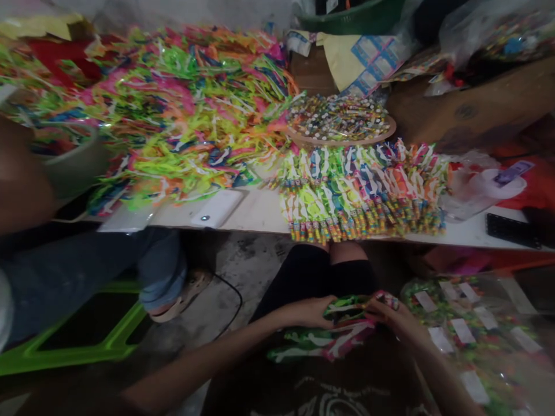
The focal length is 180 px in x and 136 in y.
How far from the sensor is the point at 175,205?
1.977 ft

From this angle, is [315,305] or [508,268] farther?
[508,268]

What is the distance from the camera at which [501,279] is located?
501 mm

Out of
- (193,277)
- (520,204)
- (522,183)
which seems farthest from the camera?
(193,277)

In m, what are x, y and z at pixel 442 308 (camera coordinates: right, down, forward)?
(0.595, 0.492, 0.537)

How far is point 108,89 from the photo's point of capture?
875 millimetres

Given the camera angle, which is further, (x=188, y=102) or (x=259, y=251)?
(x=259, y=251)

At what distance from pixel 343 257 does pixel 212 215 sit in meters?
0.37

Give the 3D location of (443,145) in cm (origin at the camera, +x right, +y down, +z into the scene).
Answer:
(53.9, -27.6, 48.3)

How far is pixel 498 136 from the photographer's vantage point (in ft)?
1.40

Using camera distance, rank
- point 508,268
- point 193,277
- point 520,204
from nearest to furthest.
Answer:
1. point 520,204
2. point 508,268
3. point 193,277

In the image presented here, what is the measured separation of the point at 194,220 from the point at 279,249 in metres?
0.64

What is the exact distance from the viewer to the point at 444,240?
364 millimetres

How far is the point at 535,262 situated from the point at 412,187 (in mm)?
750

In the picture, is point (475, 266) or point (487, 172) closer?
point (487, 172)

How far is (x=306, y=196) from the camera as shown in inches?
18.89

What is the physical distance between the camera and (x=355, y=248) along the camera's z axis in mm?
481

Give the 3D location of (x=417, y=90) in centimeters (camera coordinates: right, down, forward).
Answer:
(43.4, -49.2, 47.9)

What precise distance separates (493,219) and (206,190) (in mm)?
826

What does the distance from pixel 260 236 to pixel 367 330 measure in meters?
0.82

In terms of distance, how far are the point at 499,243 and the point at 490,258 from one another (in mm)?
383

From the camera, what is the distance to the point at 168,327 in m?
0.90

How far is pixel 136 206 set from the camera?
0.60m
